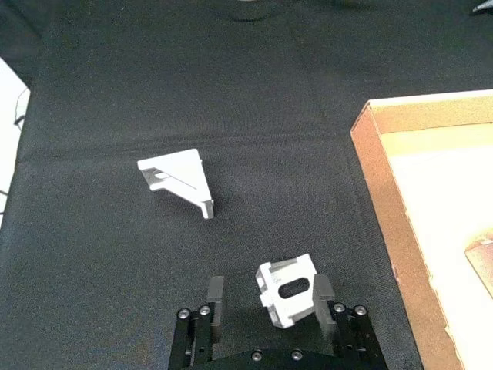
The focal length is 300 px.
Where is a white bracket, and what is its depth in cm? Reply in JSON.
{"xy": [267, 277], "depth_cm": 16.6}
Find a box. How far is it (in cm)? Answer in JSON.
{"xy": [424, 146], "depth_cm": 25.3}
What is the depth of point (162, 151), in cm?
24.0
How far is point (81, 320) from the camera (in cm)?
18.9
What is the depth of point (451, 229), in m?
0.23
